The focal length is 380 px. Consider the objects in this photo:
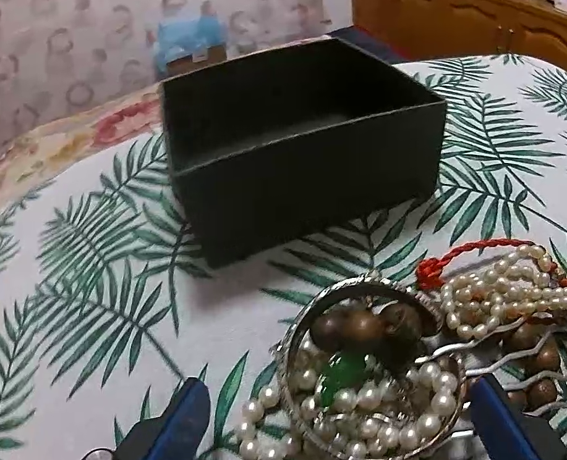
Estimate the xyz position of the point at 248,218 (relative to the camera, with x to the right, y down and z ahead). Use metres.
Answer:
(-0.015, -0.005, 0.166)

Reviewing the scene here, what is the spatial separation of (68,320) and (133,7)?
6.488 ft

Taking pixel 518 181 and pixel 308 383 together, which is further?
pixel 518 181

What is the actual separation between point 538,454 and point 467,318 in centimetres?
6.6

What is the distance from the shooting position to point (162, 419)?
87 millimetres

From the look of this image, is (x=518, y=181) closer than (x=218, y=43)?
Yes

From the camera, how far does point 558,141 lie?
0.225 meters

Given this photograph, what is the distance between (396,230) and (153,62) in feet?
6.624

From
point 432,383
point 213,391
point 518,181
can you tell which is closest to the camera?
point 432,383

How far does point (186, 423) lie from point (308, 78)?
23.0cm

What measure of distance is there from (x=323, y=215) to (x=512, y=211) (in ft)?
0.341

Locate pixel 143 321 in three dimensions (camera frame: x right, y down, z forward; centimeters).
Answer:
(-6.6, 4.0, 16.6)

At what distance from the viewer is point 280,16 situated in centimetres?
188.6

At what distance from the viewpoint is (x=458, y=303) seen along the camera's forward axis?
4.93 inches

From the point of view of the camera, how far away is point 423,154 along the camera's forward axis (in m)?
0.174

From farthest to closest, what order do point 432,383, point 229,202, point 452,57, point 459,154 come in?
1. point 452,57
2. point 459,154
3. point 229,202
4. point 432,383

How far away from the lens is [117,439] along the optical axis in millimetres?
125

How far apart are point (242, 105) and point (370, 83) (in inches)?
3.43

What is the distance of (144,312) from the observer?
0.169 metres

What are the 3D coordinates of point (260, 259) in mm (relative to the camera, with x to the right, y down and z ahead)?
(-11, 14, 181)

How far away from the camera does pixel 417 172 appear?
182mm

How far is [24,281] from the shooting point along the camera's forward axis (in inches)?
7.97

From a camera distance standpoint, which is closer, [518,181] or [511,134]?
[518,181]
